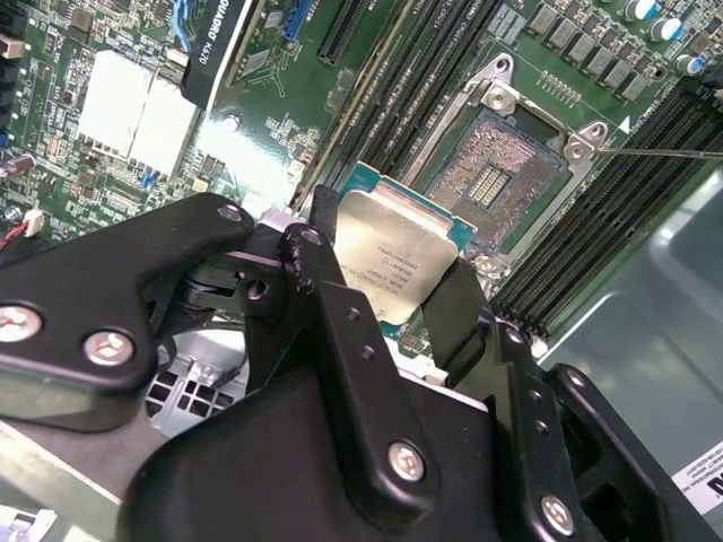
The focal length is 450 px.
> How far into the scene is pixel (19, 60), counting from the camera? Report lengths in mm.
196
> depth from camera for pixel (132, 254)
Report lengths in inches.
3.0
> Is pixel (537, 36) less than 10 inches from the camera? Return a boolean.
True
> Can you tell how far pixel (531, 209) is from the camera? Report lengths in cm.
22.9
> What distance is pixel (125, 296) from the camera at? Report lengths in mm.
68
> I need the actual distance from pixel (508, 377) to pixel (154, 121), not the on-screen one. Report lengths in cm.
18.6
